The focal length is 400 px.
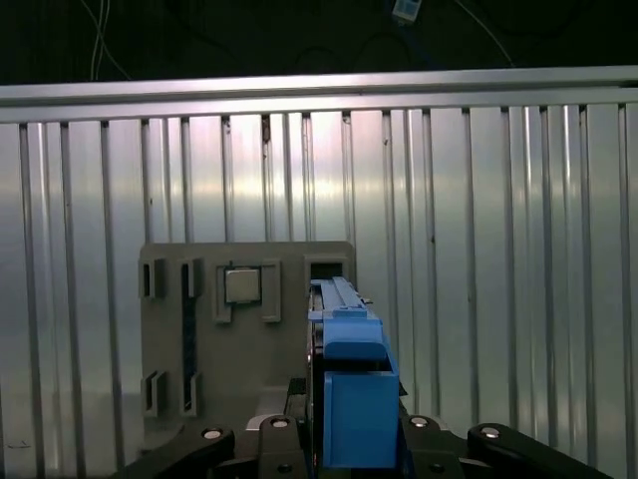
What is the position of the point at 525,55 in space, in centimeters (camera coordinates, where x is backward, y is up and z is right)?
(-122.9, 59.2, 65.6)

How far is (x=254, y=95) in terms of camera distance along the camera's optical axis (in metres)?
0.40

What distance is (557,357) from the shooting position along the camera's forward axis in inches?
15.67

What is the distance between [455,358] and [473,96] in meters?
0.26

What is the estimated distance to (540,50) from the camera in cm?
123.0

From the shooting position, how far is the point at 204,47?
3.958ft

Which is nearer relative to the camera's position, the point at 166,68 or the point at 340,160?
the point at 340,160

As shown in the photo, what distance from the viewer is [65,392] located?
1.282 ft

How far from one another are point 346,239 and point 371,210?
3.8cm

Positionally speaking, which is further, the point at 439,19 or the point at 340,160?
the point at 439,19

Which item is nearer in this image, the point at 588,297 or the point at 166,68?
the point at 588,297

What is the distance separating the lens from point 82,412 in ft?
1.29

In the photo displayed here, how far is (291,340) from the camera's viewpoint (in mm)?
385

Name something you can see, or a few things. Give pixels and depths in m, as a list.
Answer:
- fixture plate [249,339]: 0.384 m
- disk [349,379]: 0.111 m

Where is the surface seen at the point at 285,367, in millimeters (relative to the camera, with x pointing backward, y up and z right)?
(-386, -120, -30)

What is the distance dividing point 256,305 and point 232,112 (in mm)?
192

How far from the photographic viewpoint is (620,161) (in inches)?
15.79

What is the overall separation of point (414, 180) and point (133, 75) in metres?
1.14
